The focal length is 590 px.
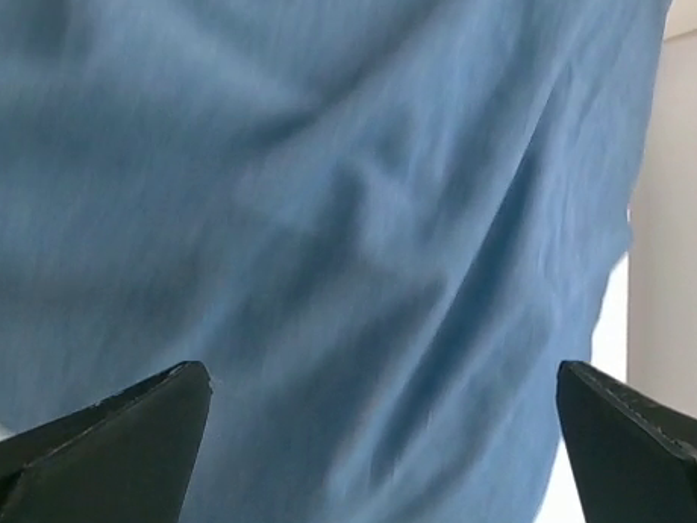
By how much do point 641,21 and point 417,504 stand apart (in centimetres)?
27.7

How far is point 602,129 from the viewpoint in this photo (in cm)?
28.3

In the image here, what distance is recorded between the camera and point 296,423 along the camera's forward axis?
19.2 centimetres

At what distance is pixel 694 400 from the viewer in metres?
0.679

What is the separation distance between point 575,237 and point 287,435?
168 mm

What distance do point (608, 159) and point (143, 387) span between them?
0.821 ft

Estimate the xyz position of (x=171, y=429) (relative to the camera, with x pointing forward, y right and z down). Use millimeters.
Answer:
(132, -39, 37)

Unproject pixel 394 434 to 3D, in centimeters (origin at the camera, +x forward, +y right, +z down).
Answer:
(19.8, 1.6, 5.9)

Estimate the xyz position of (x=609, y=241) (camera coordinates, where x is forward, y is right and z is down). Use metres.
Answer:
(0.301, 0.137, -0.011)

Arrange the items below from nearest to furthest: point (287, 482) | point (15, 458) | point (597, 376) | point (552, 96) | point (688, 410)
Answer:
1. point (15, 458)
2. point (597, 376)
3. point (287, 482)
4. point (552, 96)
5. point (688, 410)

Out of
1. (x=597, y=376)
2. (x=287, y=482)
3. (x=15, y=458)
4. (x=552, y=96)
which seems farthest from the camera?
(x=552, y=96)

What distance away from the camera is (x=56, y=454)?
0.090m

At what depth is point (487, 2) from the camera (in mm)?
233

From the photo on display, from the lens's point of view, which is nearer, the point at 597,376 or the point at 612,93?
the point at 597,376

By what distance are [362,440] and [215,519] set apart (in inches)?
2.21

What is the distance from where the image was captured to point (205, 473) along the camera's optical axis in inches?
7.70

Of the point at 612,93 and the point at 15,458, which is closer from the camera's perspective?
the point at 15,458

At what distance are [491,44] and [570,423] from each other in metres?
0.162

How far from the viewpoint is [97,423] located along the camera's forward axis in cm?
10.4

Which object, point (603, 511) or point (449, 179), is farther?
point (449, 179)

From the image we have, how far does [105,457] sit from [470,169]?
0.168m

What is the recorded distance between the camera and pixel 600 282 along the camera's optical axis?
0.302 m

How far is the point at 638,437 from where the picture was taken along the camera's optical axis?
0.092 m
